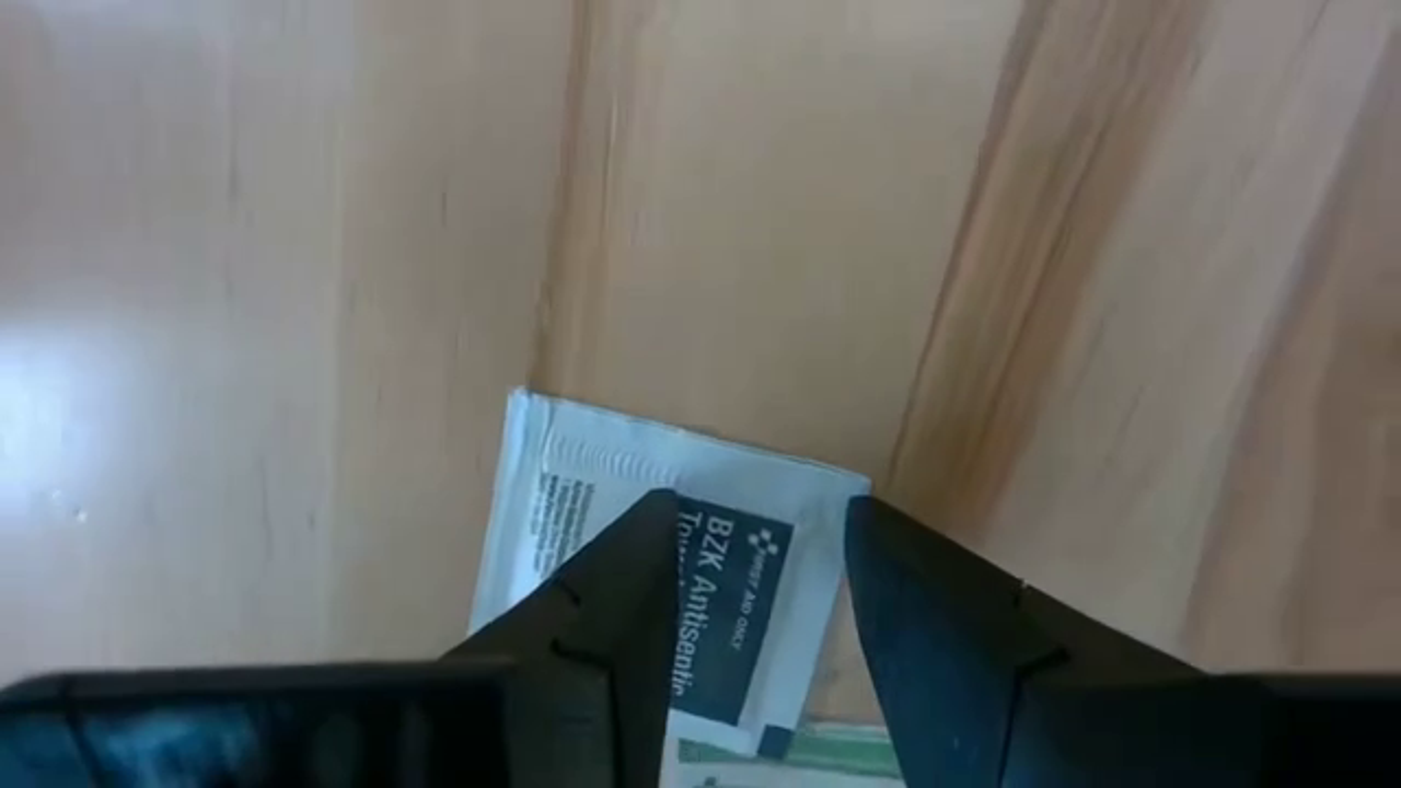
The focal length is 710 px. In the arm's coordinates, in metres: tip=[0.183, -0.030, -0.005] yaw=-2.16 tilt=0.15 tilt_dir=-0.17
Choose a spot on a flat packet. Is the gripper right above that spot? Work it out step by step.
Flat packet: pixel (736, 598)
Where the gripper would land: (772, 523)
Error right in the image ≈ -0.006 m
Error up in the image ≈ -0.013 m
Image right, in the arm's axes = (cos(yaw), sin(yaw)) = (cos(-2.16), sin(-2.16)) = (-0.556, -0.831)
Image up, in the arm's axes = (-sin(yaw), cos(yaw)) = (0.831, -0.556)
Move = error right * image right + error up * image up = -0.006 * (-0.556, -0.831) + (-0.013) * (0.831, -0.556) = (-0.007, 0.012) m
New position = tip + move = (0.183, -0.030) + (-0.007, 0.012) = (0.176, -0.018) m
Distance to move = sqrt((-0.007)^2 + 0.012^2) = 0.014 m
Lined up (within 0.02 m)? 0.014 < 0.02, so yes
